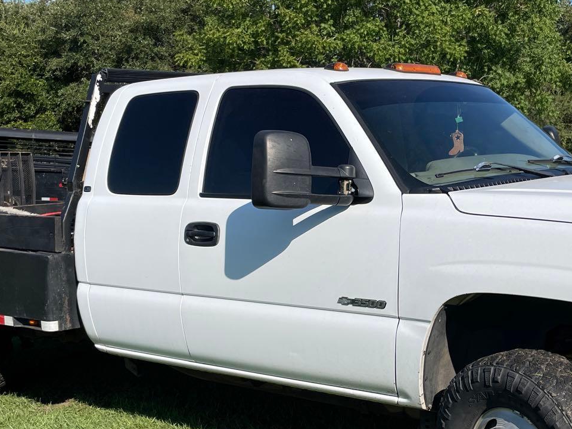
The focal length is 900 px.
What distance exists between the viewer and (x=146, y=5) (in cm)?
3765

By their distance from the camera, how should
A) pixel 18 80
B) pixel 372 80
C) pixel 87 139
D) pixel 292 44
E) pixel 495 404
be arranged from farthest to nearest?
pixel 18 80, pixel 292 44, pixel 87 139, pixel 372 80, pixel 495 404

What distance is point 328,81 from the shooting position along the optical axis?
4380 millimetres

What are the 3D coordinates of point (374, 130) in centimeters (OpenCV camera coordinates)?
(41, -39, 415)

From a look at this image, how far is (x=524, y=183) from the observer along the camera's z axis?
3.93 m

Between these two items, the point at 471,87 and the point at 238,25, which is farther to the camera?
the point at 238,25

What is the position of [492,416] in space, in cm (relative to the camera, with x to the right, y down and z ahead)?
(84, 82, 355)

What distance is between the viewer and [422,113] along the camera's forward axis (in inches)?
173

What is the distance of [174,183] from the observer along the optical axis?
4.82m

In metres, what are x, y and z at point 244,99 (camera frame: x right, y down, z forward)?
(-0.21, -0.59, 4.70)

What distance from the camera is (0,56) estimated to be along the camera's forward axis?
39.7 metres

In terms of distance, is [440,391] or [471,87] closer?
[440,391]

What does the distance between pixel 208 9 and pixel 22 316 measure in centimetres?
3004

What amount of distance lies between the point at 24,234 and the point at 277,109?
5.96 ft

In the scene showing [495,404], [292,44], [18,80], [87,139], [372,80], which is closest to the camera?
[495,404]

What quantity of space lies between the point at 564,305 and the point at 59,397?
13.3ft

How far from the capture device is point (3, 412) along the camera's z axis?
19.8 feet

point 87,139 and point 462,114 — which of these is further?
point 87,139

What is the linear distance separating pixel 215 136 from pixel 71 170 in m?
1.22

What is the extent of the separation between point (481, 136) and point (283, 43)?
21.6 metres

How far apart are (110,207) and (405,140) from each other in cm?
179

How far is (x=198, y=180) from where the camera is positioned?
471 centimetres

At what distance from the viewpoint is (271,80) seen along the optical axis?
460cm
